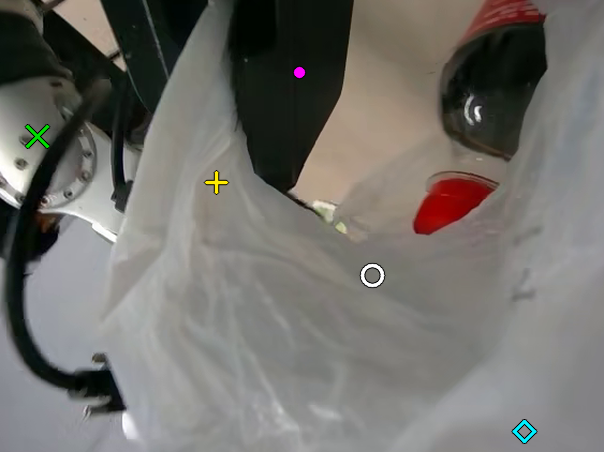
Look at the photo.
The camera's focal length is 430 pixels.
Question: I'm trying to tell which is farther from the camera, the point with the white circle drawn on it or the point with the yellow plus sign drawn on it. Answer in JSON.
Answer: {"result": "point with the white circle drawn on it"}

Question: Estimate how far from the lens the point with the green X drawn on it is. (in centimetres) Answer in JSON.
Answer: {"result_cm": 20.5}

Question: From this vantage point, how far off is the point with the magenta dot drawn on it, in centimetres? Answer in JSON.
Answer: {"result_cm": 5.6}

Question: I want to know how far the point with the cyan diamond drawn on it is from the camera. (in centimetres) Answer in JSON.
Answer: {"result_cm": 9.0}

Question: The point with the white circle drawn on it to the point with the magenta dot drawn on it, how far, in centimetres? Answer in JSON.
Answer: {"result_cm": 4.8}

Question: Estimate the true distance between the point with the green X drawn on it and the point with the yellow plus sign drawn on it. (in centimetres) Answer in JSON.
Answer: {"result_cm": 18.6}

